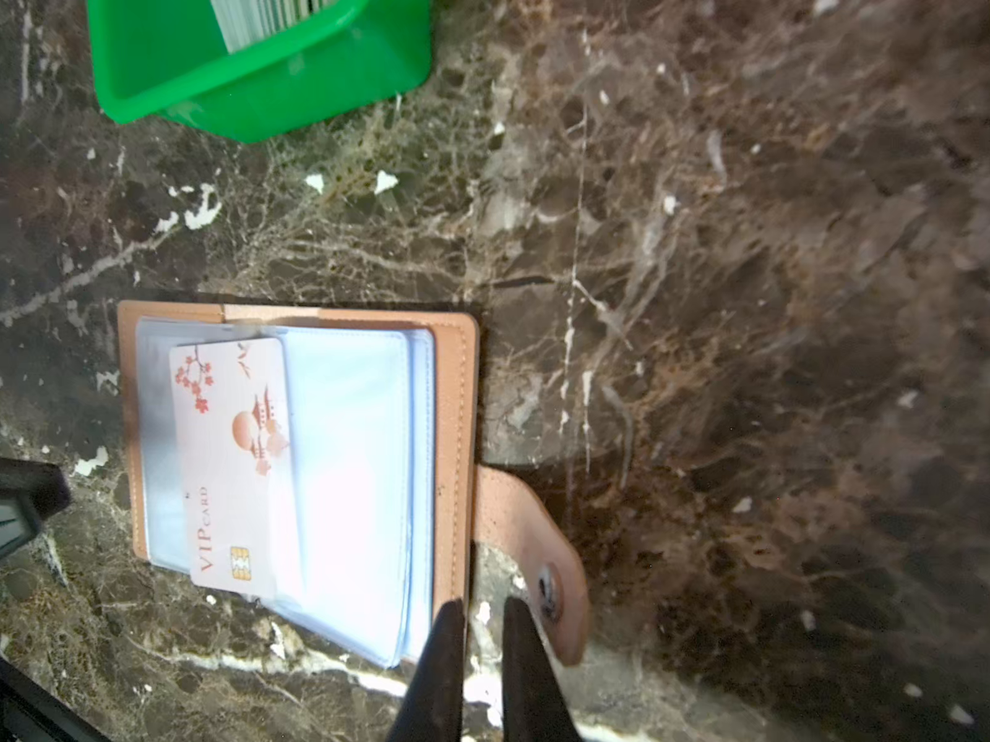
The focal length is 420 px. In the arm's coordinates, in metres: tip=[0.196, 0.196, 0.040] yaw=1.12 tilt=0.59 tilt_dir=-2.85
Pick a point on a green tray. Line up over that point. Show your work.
Green tray: pixel (354, 55)
Spot straight below the gripper: (516, 568)
Offset right in the image ≈ -0.031 m
Offset up in the image ≈ 0.125 m
Image right, in the arm's axes = (cos(yaw), sin(yaw)) = (cos(1.12), sin(1.12)) = (0.436, 0.900)
Image up, in the arm's axes = (-sin(yaw), cos(yaw)) = (-0.900, 0.436)
Move = offset right · image right + offset up · image up = -0.031 · (0.436, 0.900) + 0.125 · (-0.900, 0.436) = (-0.126, 0.027) m
Goal = tip + move = (0.196, 0.196) + (-0.126, 0.027) = (0.070, 0.223) m
Distance to move = √((-0.126)² + 0.027²) = 0.129 m
Already lined up (within 0.02 m)? 0.129 ≥ 0.02, so no
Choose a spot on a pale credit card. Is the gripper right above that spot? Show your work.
Pale credit card: pixel (230, 377)
Spot straight below the gripper: (516, 568)
Offset right in the image ≈ -0.102 m
Offset up in the image ≈ 0.051 m
Image right, in the arm's axes = (cos(yaw), sin(yaw)) = (cos(1.12), sin(1.12)) = (0.436, 0.900)
Image up, in the arm's axes = (-sin(yaw), cos(yaw)) = (-0.900, 0.436)
Move = offset right · image right + offset up · image up = -0.102 · (0.436, 0.900) + 0.051 · (-0.900, 0.436) = (-0.090, -0.070) m
Goal = tip + move = (0.196, 0.196) + (-0.090, -0.070) = (0.106, 0.126) m
Distance to move = √((-0.090)² + (-0.070)²) = 0.114 m
Lined up (within 0.02 m)? 0.114 ≥ 0.02, so no
